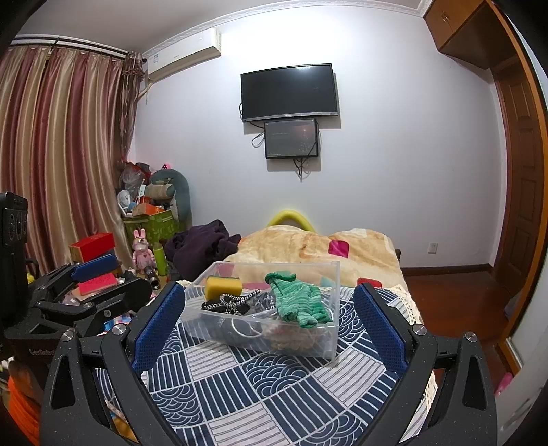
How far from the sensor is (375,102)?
125.1cm

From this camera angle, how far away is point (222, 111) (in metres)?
1.58

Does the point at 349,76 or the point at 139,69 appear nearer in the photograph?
the point at 349,76

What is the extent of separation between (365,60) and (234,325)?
1.90 metres

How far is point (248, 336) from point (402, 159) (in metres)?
1.64

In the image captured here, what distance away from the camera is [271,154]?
1.52 meters

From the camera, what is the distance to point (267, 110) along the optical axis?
4.677ft

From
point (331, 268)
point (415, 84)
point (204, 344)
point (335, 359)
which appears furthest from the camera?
point (415, 84)

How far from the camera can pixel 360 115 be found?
131.9 centimetres

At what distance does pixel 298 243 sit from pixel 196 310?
63.1 centimetres

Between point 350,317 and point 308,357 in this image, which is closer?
point 308,357

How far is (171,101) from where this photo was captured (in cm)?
165.8

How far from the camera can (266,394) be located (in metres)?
0.20

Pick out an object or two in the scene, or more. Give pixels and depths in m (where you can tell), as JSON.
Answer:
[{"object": "clear plastic bin", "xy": [328, 343]}, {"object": "yellow sponge", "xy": [223, 286], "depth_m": 0.353}, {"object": "beige blanket", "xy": [308, 247], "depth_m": 0.840}]

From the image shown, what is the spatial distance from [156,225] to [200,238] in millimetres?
899

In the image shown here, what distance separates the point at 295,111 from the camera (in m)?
1.38

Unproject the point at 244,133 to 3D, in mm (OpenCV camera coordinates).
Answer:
(-186, -761, 1592)

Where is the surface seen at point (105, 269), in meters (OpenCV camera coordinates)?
(-0.173, 0.044, 0.175)
